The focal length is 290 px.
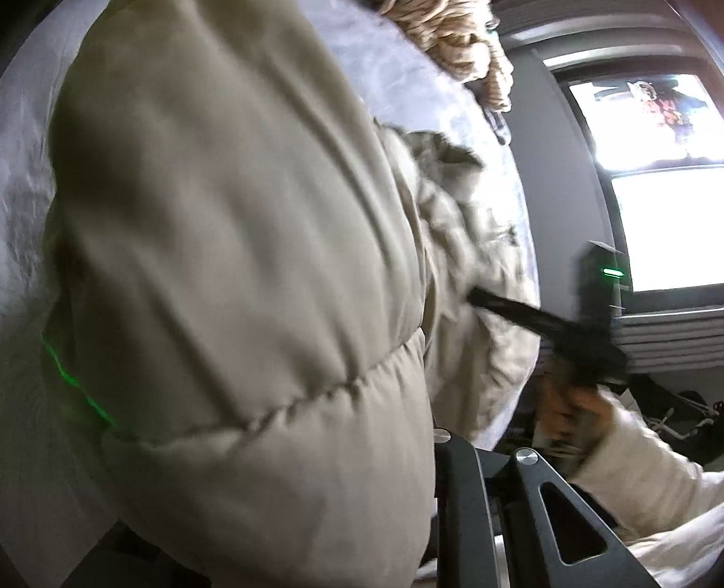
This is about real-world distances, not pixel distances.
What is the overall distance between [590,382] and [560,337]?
4.7 cm

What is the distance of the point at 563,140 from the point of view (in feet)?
3.188

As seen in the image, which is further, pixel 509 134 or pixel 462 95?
pixel 509 134

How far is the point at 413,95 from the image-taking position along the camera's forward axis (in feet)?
1.288

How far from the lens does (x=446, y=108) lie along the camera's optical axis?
49.3 cm

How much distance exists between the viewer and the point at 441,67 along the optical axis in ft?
1.888

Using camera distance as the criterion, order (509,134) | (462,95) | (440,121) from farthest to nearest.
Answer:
1. (509,134)
2. (462,95)
3. (440,121)

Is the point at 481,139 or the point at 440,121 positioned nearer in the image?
the point at 440,121

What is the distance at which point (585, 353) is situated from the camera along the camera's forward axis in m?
0.164

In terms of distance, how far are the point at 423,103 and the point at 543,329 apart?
1.388ft

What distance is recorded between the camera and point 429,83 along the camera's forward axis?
0.465 metres

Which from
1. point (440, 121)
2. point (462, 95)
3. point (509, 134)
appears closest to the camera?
point (440, 121)

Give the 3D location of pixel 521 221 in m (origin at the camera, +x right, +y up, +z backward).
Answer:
(0.448, 0.207, -0.706)

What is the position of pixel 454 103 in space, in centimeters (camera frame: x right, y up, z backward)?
(21.3, 44.2, -53.7)

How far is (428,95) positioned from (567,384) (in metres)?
0.518

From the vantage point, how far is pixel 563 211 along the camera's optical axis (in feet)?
3.341

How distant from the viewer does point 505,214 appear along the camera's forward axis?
0.584 metres

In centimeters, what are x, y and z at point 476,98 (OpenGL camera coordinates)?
(35.5, 61.1, -69.7)

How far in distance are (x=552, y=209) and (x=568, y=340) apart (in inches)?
46.84

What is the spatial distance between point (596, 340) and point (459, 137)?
49.6 centimetres

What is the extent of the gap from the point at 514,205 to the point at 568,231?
0.600 meters

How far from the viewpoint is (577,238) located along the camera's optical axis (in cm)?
100.0
